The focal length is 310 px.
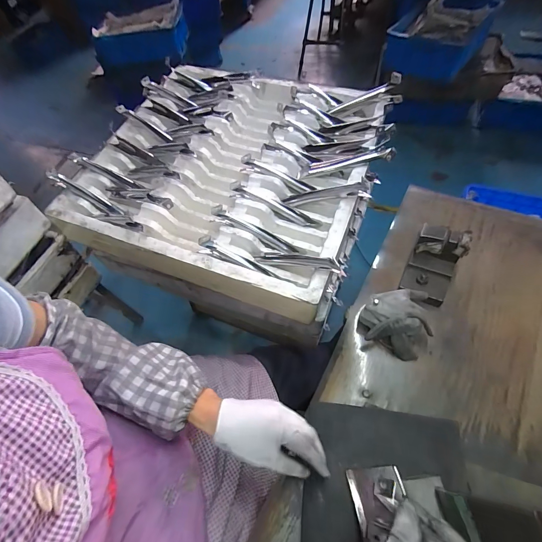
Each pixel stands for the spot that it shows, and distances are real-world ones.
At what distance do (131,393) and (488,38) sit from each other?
8.077ft

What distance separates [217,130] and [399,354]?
58.2cm

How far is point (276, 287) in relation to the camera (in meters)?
0.489

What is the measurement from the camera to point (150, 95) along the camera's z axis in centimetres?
76.2

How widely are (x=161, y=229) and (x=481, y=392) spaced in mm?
551

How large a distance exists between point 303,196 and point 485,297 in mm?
332

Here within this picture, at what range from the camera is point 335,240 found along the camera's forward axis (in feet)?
1.750

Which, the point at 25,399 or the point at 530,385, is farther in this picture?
the point at 530,385

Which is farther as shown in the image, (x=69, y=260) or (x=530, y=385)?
(x=69, y=260)

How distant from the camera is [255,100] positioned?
0.797 m

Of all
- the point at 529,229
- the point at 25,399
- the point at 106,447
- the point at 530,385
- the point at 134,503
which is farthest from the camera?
the point at 529,229

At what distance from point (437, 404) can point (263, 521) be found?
263mm

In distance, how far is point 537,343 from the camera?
0.455 meters

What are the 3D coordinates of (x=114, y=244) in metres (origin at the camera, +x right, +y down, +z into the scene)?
(-0.296, -0.049, 0.569)

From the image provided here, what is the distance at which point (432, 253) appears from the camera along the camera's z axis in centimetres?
50.9

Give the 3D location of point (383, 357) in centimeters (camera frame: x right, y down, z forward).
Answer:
(16.2, 12.6, 47.0)

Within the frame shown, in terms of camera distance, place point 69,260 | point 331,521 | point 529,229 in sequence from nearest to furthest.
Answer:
point 331,521, point 529,229, point 69,260

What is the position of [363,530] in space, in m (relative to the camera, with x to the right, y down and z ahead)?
(0.097, 0.280, 0.338)

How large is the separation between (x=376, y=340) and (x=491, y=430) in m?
0.166

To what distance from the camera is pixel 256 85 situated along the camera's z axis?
0.783 metres

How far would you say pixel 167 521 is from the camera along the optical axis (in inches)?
13.39

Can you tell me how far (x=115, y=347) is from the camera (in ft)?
1.206

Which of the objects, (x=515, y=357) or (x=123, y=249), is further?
(x=123, y=249)
